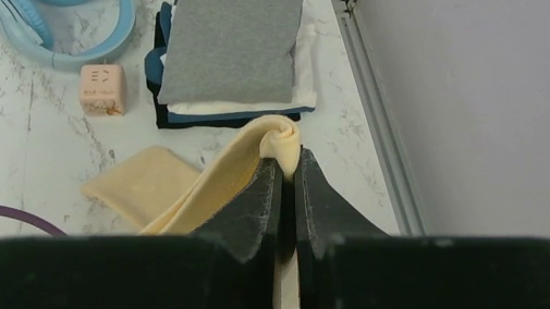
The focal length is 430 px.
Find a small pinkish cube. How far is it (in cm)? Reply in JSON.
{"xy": [104, 88], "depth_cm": 59.2}
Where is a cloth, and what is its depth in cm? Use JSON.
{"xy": [234, 37], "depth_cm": 61.9}
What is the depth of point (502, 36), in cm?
51.4
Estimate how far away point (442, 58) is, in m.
0.631
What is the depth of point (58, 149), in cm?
59.5
